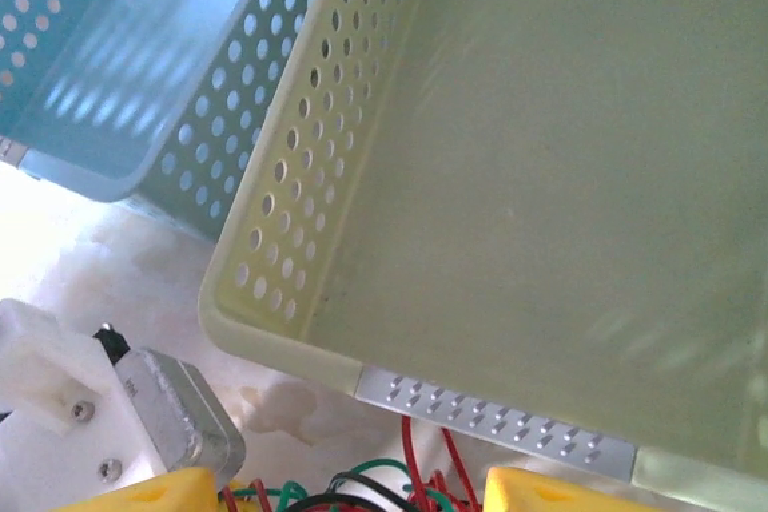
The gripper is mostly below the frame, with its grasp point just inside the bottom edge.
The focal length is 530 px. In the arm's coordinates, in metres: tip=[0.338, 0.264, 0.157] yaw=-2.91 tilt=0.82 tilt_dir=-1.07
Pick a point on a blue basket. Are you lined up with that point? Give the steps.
Blue basket: pixel (120, 83)
Spot straight below the gripper: (430, 485)
Gap right in the picture ~ -0.189 m
Gap up in the picture ~ 0.245 m
Picture right, in the arm's axes = (cos(yaw), sin(yaw)) = (cos(-2.91), sin(-2.91)) = (-0.973, -0.230)
Picture up, in the arm's axes = (-sin(yaw), cos(yaw)) = (0.230, -0.973)
Move = gap right * picture right + gap up * picture up = -0.189 * (-0.973, -0.230) + 0.245 * (0.230, -0.973) = (0.240, -0.195) m
Goal = tip + move = (0.338, 0.264) + (0.240, -0.195) = (0.578, 0.069) m
Distance to move = sqrt(0.240**2 + (-0.195)**2) = 0.309 m
Lined up (within 0.02 m)? 0.309 >= 0.02, so no
